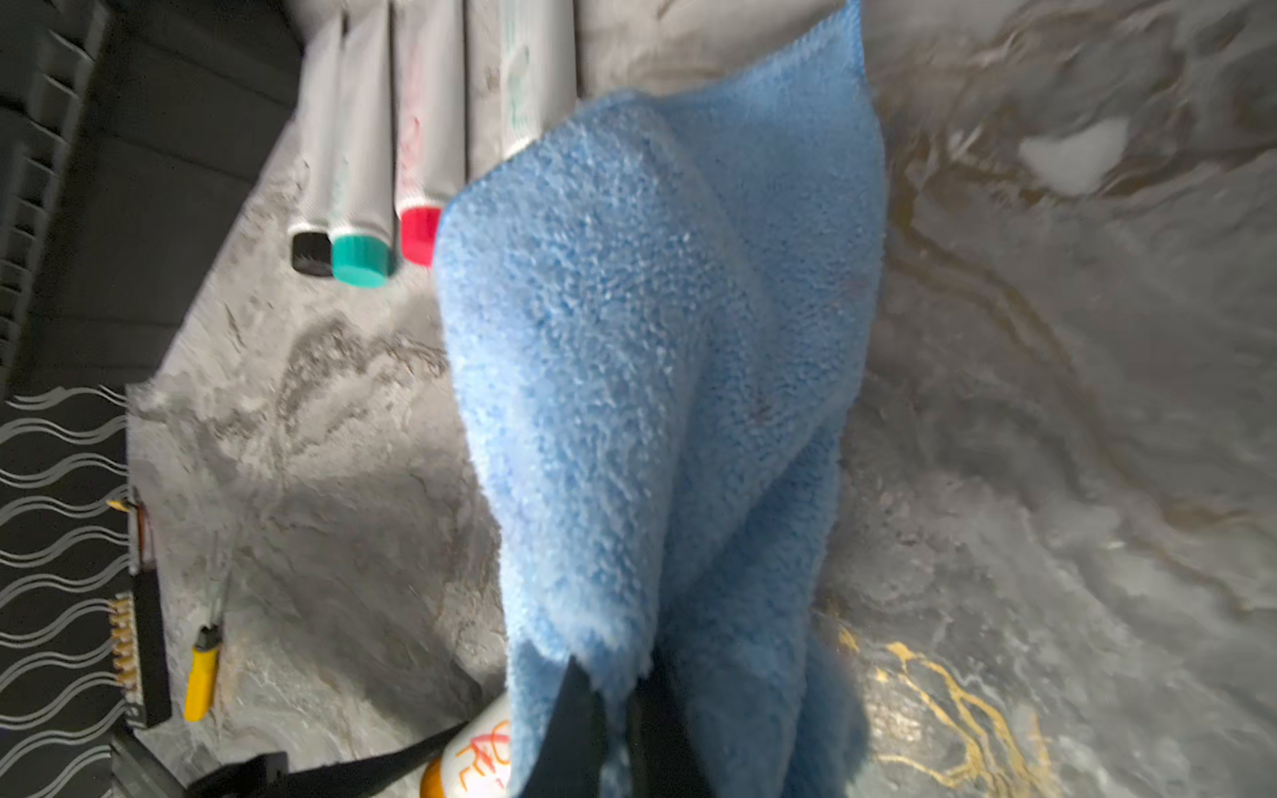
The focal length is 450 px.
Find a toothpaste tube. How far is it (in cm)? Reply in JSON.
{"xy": [432, 26], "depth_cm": 23.6}
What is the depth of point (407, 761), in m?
0.205
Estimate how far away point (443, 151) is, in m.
0.223
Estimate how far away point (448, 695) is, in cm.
24.7
